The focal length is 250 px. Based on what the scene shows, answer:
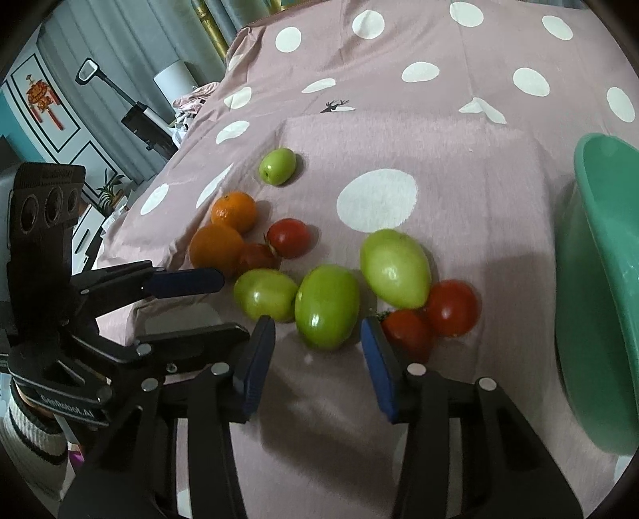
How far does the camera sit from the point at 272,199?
236mm

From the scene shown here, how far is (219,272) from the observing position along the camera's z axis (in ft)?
0.54

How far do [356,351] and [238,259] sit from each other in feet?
0.35

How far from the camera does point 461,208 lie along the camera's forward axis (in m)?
0.14

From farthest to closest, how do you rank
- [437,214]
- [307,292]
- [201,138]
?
[201,138] > [437,214] > [307,292]

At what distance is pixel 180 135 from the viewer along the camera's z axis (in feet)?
1.91

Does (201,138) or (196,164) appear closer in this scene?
(196,164)

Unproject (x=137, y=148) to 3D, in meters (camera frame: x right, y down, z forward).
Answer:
(-1.518, -0.928, 1.454)

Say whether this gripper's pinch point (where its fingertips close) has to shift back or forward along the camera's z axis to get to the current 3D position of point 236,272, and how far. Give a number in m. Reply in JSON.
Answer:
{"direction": "forward", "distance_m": 0.053}

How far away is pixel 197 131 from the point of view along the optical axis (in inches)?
17.98

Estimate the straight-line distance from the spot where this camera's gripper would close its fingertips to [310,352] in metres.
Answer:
0.02

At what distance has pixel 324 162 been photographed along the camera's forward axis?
23.7 centimetres

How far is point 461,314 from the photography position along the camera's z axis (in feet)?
0.33

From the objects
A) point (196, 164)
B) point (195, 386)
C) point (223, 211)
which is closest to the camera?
point (195, 386)

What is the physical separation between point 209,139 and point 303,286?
425 millimetres

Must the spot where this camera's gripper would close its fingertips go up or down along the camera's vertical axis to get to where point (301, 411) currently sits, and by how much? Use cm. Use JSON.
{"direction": "down", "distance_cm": 4.8}

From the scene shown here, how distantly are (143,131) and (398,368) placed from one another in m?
1.49

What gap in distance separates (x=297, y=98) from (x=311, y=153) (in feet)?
0.76

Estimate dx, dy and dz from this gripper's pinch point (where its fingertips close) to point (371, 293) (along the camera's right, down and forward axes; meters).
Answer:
(0.029, -0.017, 0.016)

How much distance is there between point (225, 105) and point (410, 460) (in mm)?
641

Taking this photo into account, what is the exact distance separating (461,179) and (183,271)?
21.3 centimetres

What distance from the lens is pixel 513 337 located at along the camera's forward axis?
84mm

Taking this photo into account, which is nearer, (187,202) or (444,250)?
(444,250)

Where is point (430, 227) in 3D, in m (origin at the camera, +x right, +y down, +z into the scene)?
(0.073, -0.022, 0.151)

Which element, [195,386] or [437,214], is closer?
[195,386]

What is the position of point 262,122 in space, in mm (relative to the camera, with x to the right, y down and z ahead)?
(-99, -233, 360)

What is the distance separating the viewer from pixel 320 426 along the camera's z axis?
0.357 feet
